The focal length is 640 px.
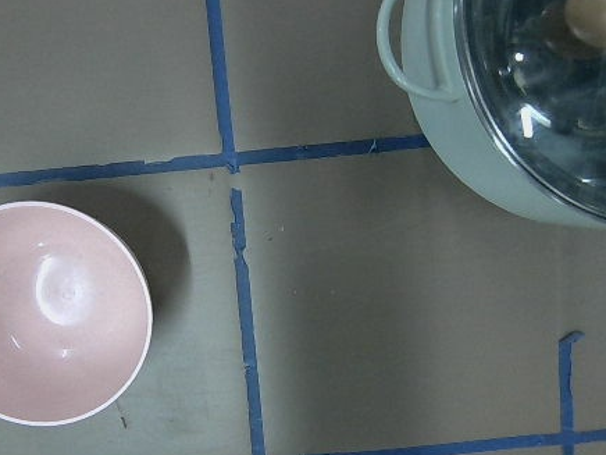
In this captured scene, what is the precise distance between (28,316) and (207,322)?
0.13 meters

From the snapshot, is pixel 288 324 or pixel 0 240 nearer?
pixel 0 240

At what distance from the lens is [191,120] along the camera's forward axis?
1.516 feet

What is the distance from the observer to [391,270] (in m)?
0.48

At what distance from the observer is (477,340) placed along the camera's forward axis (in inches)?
19.40

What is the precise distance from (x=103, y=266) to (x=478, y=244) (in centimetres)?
27.6

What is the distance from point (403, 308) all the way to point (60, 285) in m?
0.26

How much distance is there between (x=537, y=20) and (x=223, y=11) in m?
0.21

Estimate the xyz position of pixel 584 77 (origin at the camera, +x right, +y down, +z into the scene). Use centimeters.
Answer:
(17.8, -9.5, 42.5)

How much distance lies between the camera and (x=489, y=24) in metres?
0.36

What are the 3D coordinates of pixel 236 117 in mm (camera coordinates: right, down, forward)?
(-48, -79, 463)

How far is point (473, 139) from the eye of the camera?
0.36 meters

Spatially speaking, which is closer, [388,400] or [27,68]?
[27,68]

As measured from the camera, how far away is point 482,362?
495mm

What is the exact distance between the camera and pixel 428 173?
1.564 ft

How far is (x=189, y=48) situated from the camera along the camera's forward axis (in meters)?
0.46

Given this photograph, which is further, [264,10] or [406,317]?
[406,317]

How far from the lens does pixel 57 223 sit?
17.32 inches

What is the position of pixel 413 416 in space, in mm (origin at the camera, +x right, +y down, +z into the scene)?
(85, 146, 497)

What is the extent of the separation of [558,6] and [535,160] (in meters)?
0.13

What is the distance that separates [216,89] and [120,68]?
7.0 centimetres
